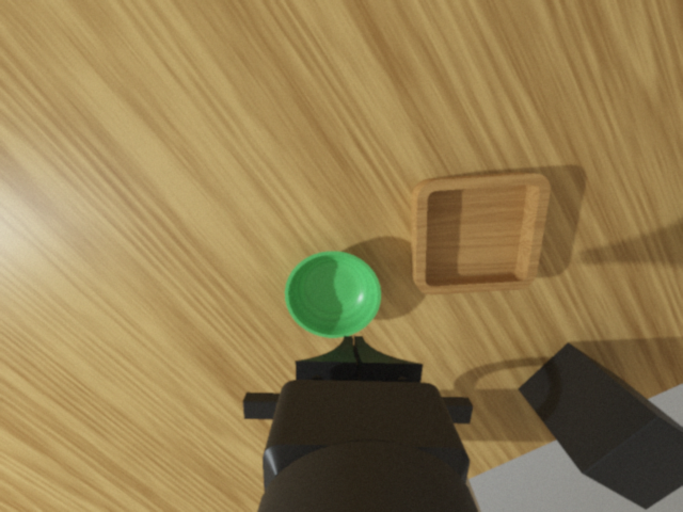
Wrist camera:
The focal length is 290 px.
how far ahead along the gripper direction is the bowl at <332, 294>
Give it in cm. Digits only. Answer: 9.1
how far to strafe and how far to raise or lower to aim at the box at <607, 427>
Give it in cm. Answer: 19.3 to the right, 8.8 down
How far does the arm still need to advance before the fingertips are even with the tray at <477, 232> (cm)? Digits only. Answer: 8.8
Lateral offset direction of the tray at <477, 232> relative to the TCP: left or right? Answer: right
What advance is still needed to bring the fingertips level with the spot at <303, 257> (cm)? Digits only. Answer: 9.4
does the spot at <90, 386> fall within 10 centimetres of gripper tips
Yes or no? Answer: no
